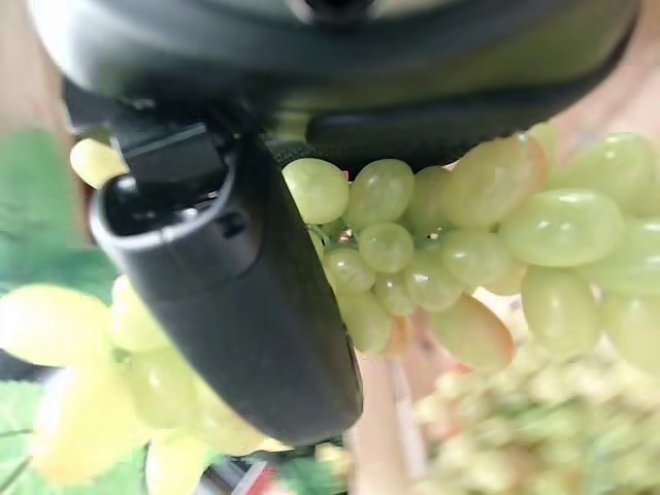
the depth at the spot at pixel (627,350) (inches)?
That's 3.4 inches.
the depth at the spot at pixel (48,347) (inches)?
That's 3.8 inches.
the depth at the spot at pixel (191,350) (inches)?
That's 2.7 inches.
